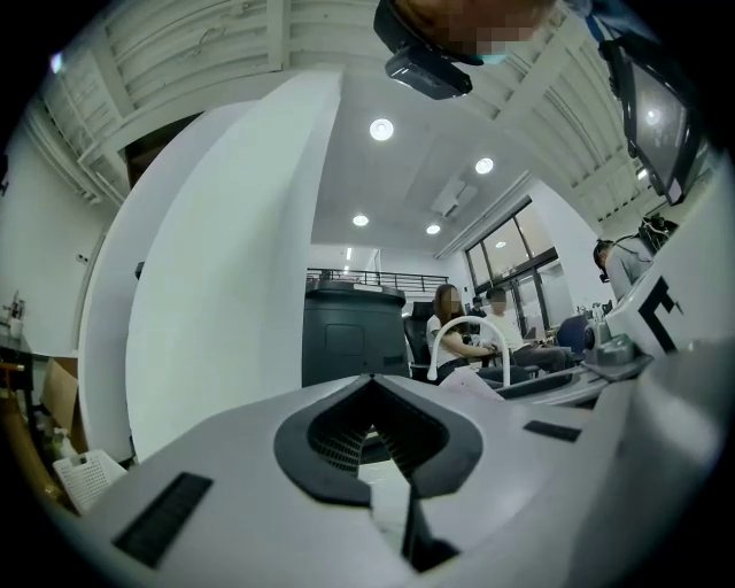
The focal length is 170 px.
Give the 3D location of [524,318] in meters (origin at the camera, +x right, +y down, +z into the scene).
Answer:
(4.505, 0.781, 3.965)

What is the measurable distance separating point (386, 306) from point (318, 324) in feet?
1.007

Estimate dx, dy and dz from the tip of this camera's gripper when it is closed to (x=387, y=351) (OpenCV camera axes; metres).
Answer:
(0.076, 0.202, 0.596)

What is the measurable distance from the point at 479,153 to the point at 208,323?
5.677 m

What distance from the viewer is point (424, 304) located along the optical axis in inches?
59.61

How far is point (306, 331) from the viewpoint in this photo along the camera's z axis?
0.607 metres

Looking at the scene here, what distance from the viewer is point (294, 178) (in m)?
0.213

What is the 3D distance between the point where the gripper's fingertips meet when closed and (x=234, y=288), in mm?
157

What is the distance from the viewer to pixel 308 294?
0.644 m

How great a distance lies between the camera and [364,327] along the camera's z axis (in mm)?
693

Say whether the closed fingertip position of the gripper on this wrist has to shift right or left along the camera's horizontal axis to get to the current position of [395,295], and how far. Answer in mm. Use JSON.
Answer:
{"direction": "right", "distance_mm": 115}

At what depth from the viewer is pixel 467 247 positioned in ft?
19.655

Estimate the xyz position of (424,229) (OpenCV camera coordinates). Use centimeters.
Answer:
(203.5, -225.5, 587.1)

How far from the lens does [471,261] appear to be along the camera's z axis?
19.570ft

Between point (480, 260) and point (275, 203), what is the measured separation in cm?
689.6

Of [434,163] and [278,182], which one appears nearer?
[278,182]

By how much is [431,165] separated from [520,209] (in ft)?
9.947

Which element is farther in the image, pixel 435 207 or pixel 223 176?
pixel 435 207

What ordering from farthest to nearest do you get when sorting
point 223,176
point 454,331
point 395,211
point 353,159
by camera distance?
point 395,211, point 353,159, point 454,331, point 223,176

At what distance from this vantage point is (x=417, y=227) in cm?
583.9

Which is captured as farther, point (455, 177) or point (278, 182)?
point (455, 177)

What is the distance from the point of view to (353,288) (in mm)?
669

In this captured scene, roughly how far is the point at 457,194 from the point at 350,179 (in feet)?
10.368

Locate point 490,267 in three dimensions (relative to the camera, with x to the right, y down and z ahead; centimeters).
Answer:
(419.4, -84.1, 515.4)

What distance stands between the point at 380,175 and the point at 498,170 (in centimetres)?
340.1

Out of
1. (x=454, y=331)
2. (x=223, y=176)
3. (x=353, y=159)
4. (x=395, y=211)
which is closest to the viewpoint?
(x=223, y=176)

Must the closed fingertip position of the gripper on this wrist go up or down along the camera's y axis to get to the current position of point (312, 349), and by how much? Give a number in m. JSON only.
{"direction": "down", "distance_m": 0.157}
